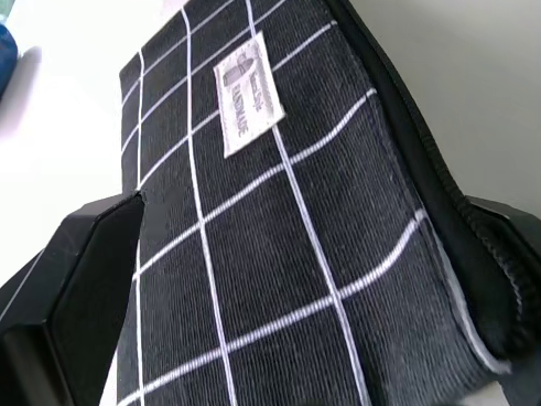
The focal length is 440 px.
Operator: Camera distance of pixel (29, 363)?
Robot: 6.0 centimeters
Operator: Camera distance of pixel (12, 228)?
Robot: 30.1 centimeters
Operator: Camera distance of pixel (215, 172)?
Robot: 14.9 centimeters
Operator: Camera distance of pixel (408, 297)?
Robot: 9.6 centimeters
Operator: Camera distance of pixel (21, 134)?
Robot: 37.1 centimeters
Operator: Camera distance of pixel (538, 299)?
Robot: 6.8 centimeters
